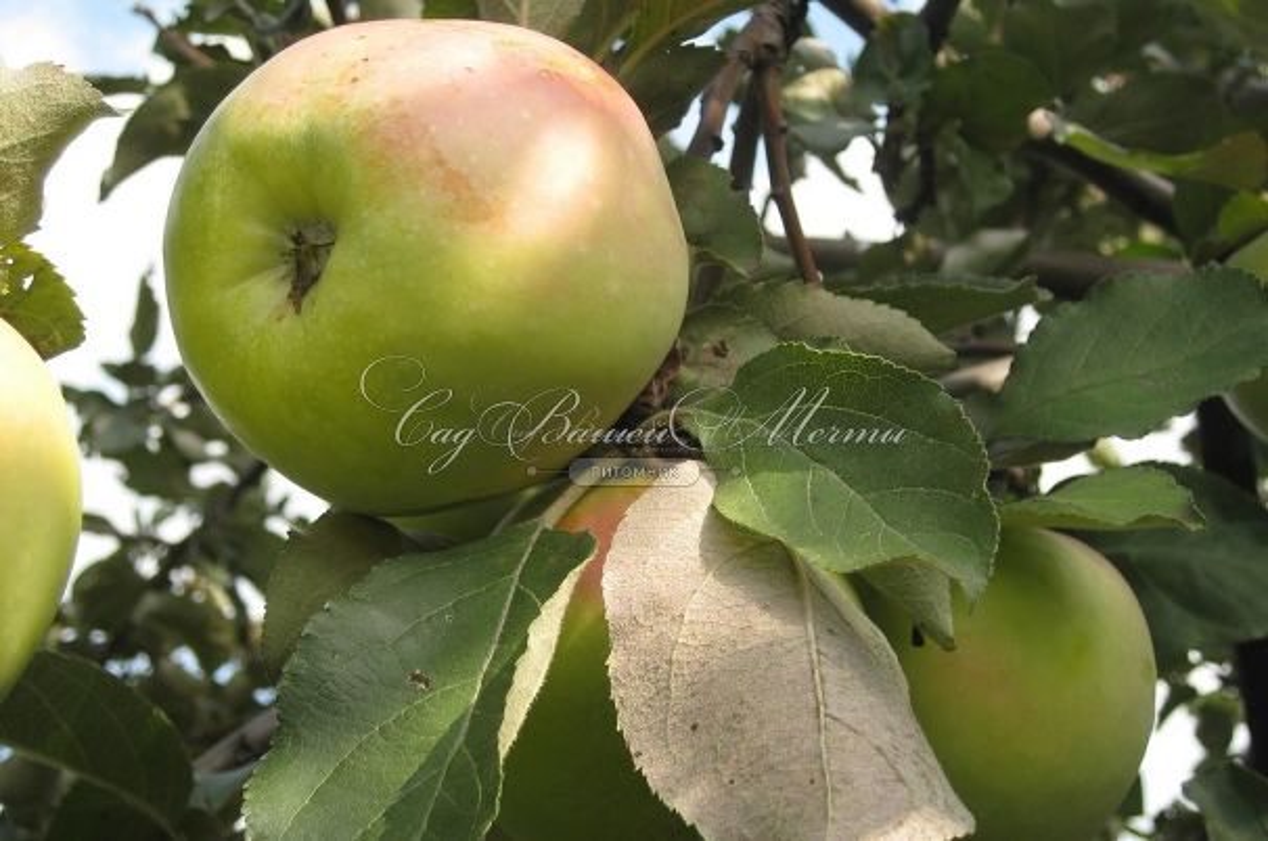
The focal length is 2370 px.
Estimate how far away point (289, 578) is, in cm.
43.9
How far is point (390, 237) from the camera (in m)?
0.391
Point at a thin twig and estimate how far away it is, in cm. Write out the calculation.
Location: (783, 168)
Edge pixels: (762, 67), (808, 283)
Size in the image = sqrt((808 - 762)**2 + (283 - 67)**2) = 221 px
Physical size ~ 4.8 cm
Distance = focal length * physical size / size in the image = 2370 * 4.8 / 221 = 51.5 cm
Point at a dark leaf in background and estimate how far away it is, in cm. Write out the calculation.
Location: (170, 118)
Edge pixels: (101, 183), (245, 65)
Size in the image = sqrt((245 - 101)**2 + (183 - 65)**2) = 186 px
Physical size ~ 4.2 cm
Distance = focal length * physical size / size in the image = 2370 * 4.2 / 186 = 53.5 cm
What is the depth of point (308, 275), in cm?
40.4
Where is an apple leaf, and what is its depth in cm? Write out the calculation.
Location: (850, 463)
Edge pixels: (691, 400), (997, 530)
Size in the image = sqrt((997 - 691)**2 + (530 - 400)**2) = 332 px
Physical size ~ 5.6 cm
Distance = focal length * physical size / size in the image = 2370 * 5.6 / 332 = 40.0 cm
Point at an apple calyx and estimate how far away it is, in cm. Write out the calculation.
Location: (308, 258)
Edge pixels: (296, 312), (319, 222)
Size in the image = sqrt((319 - 296)**2 + (312 - 222)**2) = 93 px
Physical size ~ 1.6 cm
Distance = focal length * physical size / size in the image = 2370 * 1.6 / 93 = 40.8 cm
